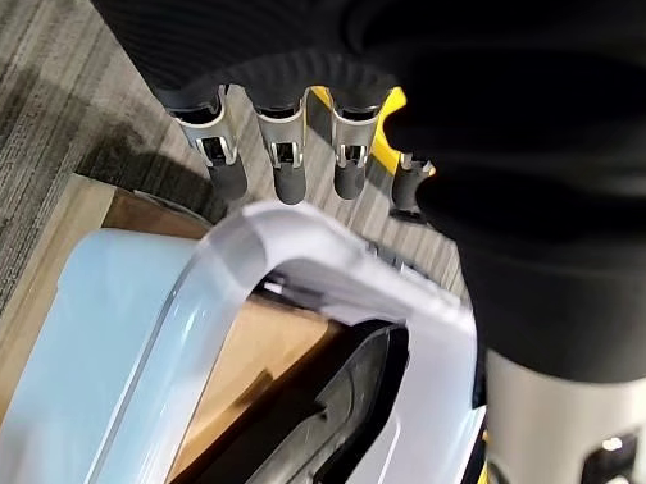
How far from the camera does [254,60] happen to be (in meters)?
0.081

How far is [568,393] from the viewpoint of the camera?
6.4cm

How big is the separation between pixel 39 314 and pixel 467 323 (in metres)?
0.440

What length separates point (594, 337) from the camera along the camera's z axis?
0.190ft

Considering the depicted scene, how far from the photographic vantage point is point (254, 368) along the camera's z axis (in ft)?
0.909

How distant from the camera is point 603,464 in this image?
2.69 inches

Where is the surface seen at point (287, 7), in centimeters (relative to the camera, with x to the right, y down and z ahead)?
(-0.5, -3.6, 6.5)

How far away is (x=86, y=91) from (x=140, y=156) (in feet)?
0.347

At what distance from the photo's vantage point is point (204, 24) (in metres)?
0.073

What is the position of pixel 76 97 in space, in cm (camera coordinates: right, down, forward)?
(-33.5, -19.4, 55.9)

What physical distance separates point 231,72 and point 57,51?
23.47 inches

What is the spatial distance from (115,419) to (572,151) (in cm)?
17.6

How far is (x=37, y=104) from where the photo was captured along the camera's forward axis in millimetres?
529

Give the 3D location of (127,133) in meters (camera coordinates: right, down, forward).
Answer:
(-0.291, -0.159, 0.610)

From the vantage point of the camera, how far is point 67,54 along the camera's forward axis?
1.789 ft

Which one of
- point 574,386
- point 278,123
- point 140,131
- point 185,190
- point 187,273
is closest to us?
point 574,386

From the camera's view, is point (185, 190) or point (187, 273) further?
point (185, 190)

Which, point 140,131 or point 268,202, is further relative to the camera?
point 140,131

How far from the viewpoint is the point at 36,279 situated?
47.5 cm

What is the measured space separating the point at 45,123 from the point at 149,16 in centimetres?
58.3

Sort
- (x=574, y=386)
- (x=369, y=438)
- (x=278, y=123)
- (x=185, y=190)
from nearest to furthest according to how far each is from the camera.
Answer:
(x=574, y=386) → (x=278, y=123) → (x=369, y=438) → (x=185, y=190)

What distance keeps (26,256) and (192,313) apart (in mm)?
514

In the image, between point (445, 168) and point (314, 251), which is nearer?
point (445, 168)
